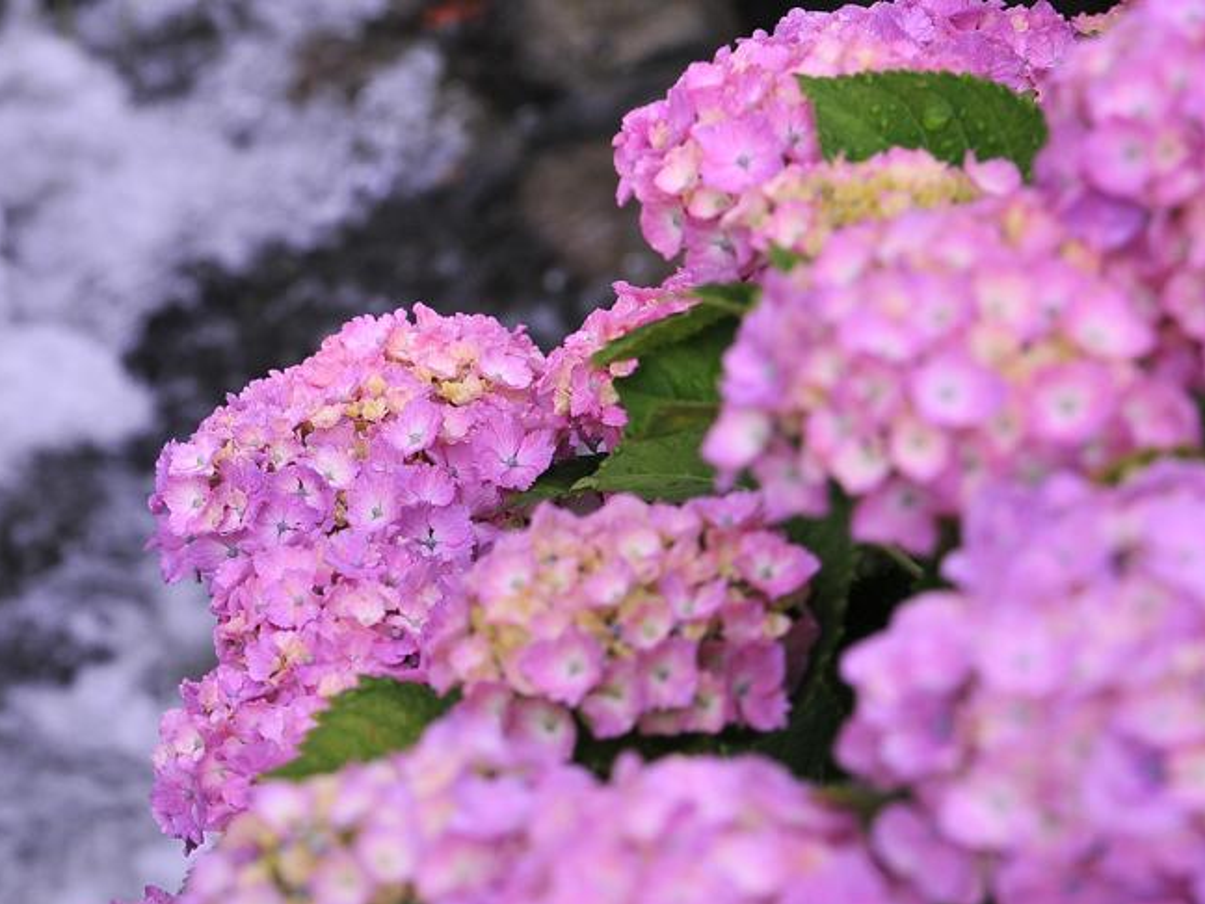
Let me know the depth of the green foliage located at <923, 116>. Tell me briefly. Answer: Depth: 1.43 metres.
